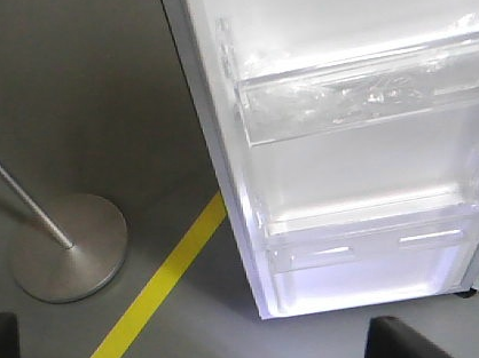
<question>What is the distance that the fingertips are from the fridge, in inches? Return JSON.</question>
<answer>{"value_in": 15.6}</answer>
